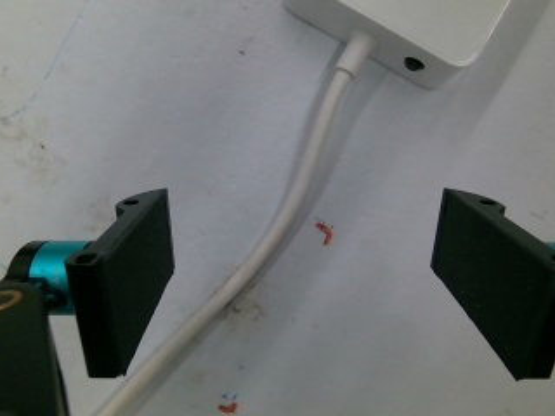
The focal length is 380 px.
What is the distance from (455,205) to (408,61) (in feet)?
0.284

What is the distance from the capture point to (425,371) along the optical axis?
0.181m

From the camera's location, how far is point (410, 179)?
179 millimetres

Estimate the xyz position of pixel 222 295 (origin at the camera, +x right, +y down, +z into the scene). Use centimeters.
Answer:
(-2.5, 4.1, 17.4)

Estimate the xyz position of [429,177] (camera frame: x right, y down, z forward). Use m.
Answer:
(0.071, -0.014, 0.179)

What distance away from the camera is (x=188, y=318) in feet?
0.583

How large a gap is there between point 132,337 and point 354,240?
0.120 m

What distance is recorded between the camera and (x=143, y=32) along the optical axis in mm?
175

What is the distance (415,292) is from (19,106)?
0.207 m

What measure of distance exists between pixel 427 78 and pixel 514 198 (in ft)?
0.234

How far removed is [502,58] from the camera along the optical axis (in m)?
0.178

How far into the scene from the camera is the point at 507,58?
17.8cm

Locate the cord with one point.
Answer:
[297, 203]

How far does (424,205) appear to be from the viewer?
0.179 meters

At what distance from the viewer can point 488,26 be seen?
14.9 centimetres
